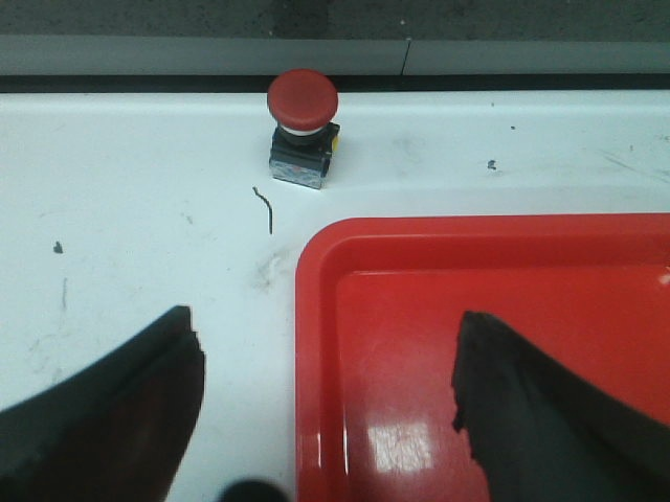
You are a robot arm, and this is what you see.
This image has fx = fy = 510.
* **the surface at 540,253 ↔ the surface at 380,114 distance:** 0.142 meters
* **direct distance the surface at 532,147–the surface at 255,198:** 0.192 meters
* **the surface at 114,442 / the surface at 520,222 distance:** 0.263 meters
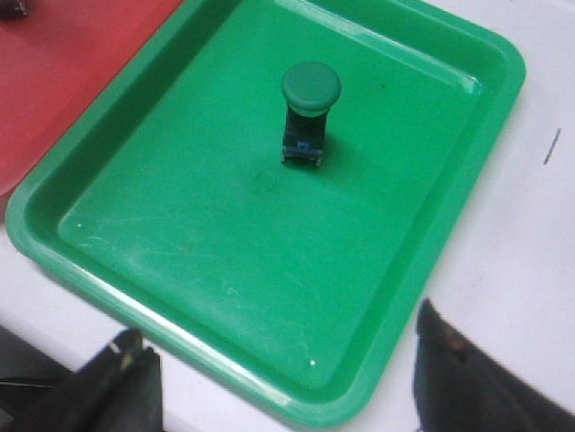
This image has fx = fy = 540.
* **the surface at 330,60 ↔ the surface at 153,158 distance:** 0.168 meters
* **direct distance the surface at 528,391–the surface at 500,171:** 0.358 meters
* **the surface at 214,382 / the surface at 509,425 distance:** 0.280 meters
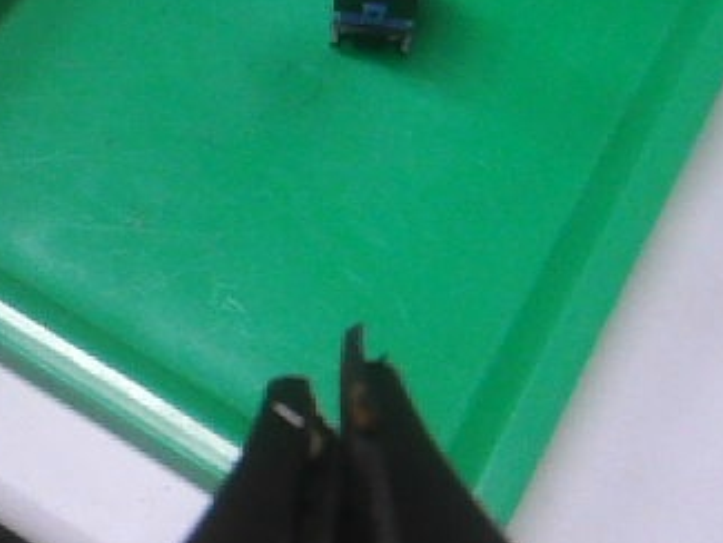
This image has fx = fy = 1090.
* **the surface at 350,232 ↔ the surface at 519,439 distance:** 0.092 meters
* **direct distance the surface at 172,174–the surface at 325,475:** 0.294 meters
* **the surface at 141,479 / the surface at 526,234 distance:** 0.151 meters
